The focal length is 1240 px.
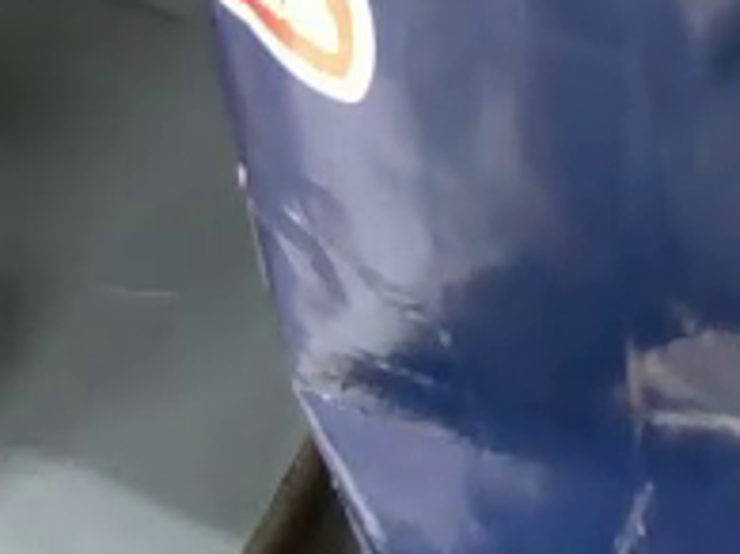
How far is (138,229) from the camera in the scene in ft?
1.324

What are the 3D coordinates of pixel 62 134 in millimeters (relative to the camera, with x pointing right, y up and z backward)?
(-96, 45, -433)

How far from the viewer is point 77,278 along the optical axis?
393 mm

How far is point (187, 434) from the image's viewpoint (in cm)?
35.5

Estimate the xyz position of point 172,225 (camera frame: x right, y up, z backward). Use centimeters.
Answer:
(-5.8, 1.5, -40.4)

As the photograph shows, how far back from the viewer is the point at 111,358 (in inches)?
14.72

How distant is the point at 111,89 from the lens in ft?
1.459

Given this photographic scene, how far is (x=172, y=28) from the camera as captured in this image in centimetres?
46.2

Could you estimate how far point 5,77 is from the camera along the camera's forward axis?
0.453m

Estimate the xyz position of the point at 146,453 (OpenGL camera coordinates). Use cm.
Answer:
(-5.9, -4.8, -35.2)

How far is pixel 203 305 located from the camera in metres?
0.383

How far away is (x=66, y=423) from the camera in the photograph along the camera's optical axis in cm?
36.1
